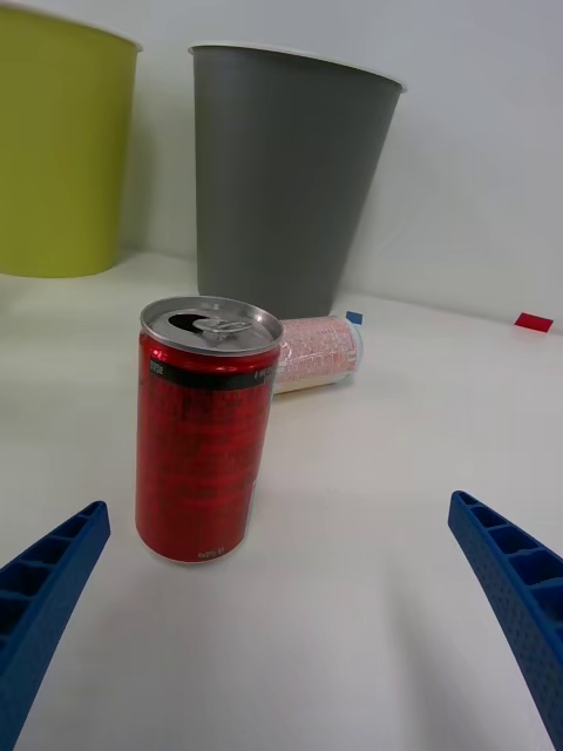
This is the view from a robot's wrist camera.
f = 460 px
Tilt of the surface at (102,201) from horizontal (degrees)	85
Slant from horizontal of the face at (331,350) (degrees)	59
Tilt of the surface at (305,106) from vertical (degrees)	10
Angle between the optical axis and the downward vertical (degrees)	63
